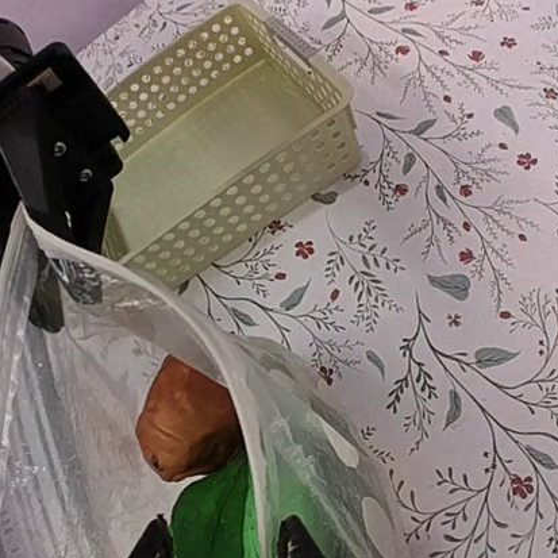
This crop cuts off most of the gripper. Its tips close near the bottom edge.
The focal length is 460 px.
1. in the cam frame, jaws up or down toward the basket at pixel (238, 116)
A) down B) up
B
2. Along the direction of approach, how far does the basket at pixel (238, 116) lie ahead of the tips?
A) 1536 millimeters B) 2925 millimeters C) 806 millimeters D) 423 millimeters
D
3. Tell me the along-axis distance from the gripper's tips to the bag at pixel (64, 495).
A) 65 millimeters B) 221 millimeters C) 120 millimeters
B
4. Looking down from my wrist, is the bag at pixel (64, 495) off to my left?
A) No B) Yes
B
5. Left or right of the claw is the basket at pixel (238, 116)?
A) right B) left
A
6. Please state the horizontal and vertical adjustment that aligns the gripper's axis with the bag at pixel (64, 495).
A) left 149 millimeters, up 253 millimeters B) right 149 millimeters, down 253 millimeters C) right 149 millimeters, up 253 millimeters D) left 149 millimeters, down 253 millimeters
D
